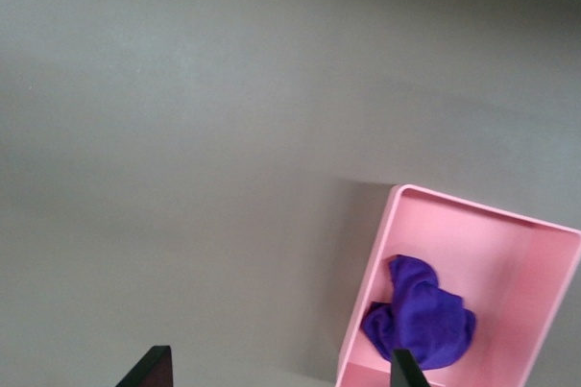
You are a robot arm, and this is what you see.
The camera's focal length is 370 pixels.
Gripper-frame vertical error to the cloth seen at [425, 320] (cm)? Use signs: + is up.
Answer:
-12.6
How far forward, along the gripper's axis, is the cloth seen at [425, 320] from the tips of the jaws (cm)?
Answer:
35.6
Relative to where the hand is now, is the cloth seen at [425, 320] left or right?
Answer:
right
